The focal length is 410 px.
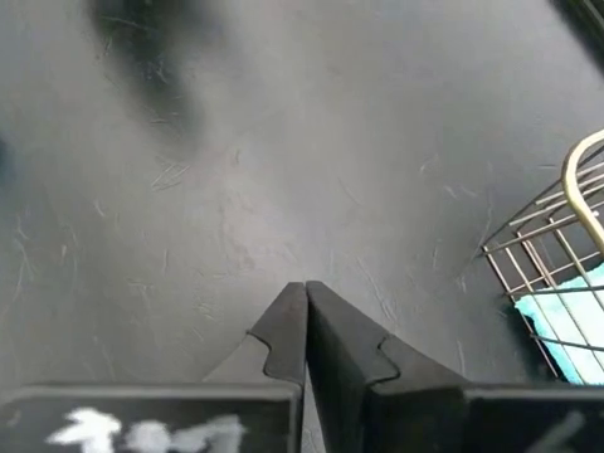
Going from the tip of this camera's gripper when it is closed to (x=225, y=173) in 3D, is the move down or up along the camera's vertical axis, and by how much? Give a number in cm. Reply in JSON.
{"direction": "up", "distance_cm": 5.7}

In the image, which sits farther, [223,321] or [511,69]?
[511,69]

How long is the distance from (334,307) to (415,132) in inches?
9.67

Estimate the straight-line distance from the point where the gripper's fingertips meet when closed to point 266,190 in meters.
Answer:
0.181

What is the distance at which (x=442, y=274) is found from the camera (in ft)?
0.910

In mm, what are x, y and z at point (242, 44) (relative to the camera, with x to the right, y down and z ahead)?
(-47, -141, 313)

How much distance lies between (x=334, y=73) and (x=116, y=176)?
0.586 ft

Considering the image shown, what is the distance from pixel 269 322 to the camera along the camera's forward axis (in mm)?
78

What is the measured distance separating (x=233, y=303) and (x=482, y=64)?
0.859 feet

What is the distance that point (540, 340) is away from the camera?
267 millimetres

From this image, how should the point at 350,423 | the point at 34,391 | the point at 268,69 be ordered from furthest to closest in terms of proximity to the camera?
1. the point at 268,69
2. the point at 350,423
3. the point at 34,391

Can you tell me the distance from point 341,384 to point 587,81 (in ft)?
1.185

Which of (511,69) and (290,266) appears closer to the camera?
(290,266)

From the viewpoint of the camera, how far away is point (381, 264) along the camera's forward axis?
275 mm

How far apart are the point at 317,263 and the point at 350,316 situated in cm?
18.9

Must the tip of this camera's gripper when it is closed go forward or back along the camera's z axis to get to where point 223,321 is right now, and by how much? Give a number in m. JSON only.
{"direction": "forward", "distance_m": 0.146}

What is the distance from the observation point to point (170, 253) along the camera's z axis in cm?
26.5

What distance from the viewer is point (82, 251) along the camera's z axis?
0.852ft

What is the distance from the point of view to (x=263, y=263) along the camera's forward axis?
268 millimetres

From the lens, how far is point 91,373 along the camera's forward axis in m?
0.240

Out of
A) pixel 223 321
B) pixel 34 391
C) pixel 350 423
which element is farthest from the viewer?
pixel 223 321

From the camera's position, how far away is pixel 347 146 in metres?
0.297

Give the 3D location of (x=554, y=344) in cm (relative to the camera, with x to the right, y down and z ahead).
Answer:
(14.6, 6.9, 24.9)

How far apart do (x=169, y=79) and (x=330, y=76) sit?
12.2 centimetres

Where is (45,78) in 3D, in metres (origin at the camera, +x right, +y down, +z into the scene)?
(-0.195, -0.113, 0.292)

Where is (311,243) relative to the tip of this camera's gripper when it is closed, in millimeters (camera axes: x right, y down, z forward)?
(6, -8, 166)

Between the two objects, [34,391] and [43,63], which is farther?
[43,63]
